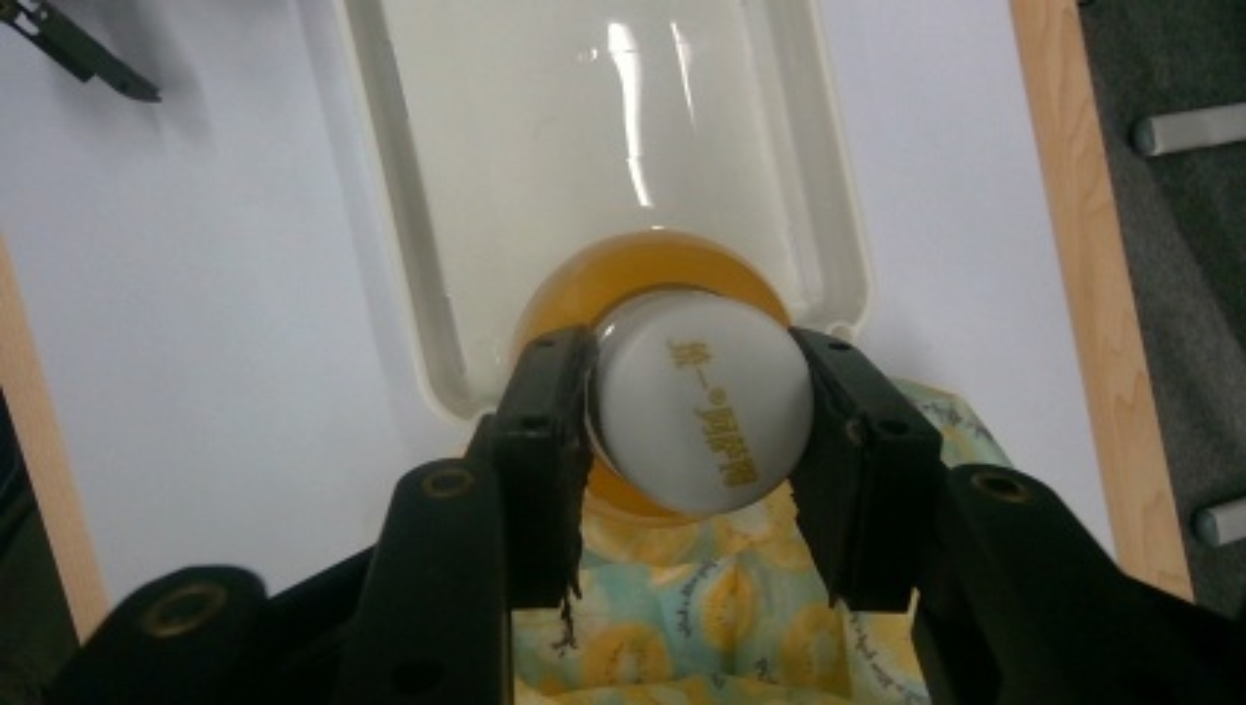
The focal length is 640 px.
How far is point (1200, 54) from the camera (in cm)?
115.8
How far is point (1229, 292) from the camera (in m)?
1.17
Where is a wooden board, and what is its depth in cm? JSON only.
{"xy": [1079, 198], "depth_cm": 39.1}
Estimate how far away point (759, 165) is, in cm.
31.8
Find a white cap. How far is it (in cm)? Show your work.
Pixel: (703, 403)
Edges: (702, 292), (702, 512)
Apparent size = 512 - 292 = 220 px
Real size ~ 3.2 cm
Distance = focal length * real size / apparent size = 640 * 3.2 / 220 = 9.3 cm
